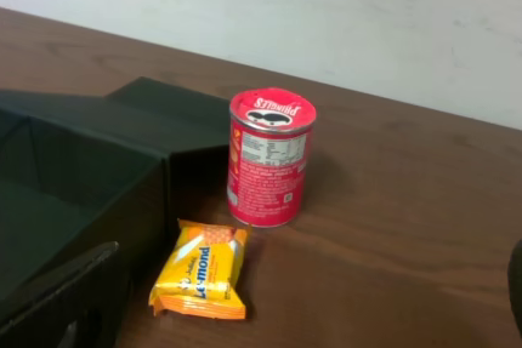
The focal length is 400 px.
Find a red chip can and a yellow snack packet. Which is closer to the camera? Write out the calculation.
Red chip can: pixel (273, 115), depth: about 31.3 cm
Yellow snack packet: pixel (192, 291), depth: about 25.1 cm
Compare the depths: 25.1 < 31.3
Closer to the camera: yellow snack packet
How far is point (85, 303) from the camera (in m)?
0.081
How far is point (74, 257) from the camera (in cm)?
19.8
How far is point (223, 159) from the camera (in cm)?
40.1
